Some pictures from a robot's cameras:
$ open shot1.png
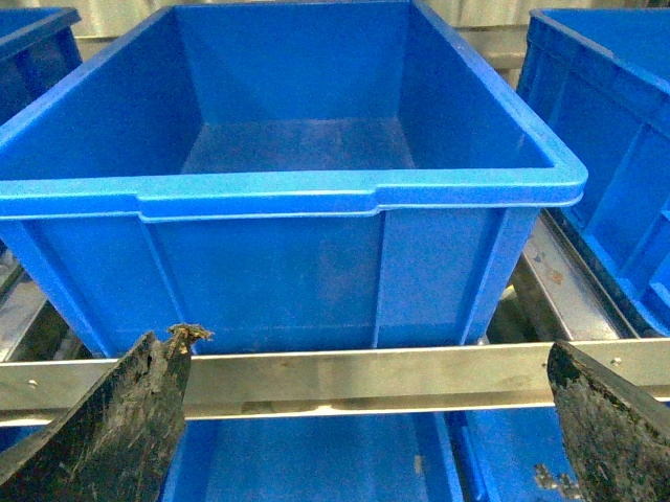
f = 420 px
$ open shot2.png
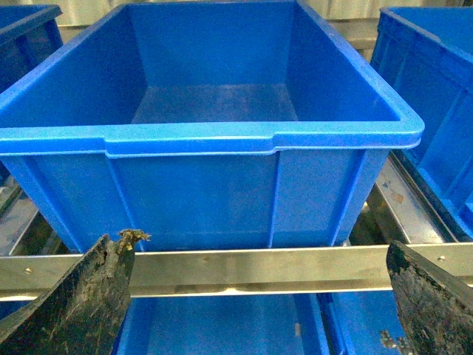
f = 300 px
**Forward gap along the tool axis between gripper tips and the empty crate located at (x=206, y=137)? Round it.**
11 cm

